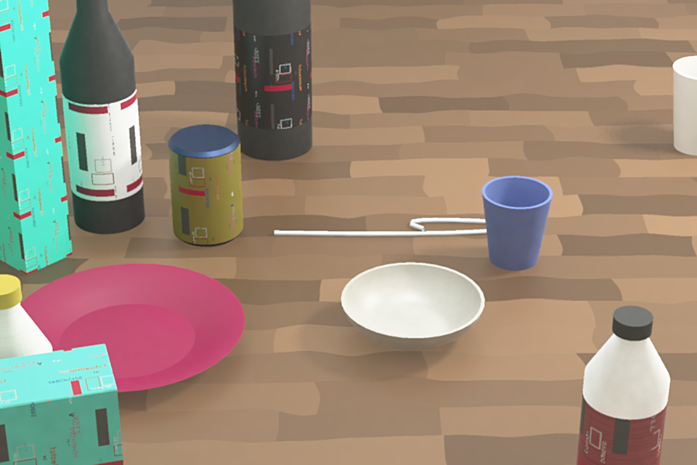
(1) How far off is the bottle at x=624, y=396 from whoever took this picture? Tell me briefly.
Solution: The bottle at x=624, y=396 has a depth from the camera of 1.20 metres.
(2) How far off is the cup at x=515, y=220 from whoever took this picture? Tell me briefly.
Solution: The cup at x=515, y=220 has a depth from the camera of 1.57 metres.
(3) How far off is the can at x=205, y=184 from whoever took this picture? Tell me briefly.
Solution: The can at x=205, y=184 has a depth from the camera of 1.61 metres.
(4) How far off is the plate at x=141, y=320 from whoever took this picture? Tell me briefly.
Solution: The plate at x=141, y=320 has a depth from the camera of 1.52 metres.
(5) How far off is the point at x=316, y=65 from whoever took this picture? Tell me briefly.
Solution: The point at x=316, y=65 has a depth from the camera of 2.07 metres.
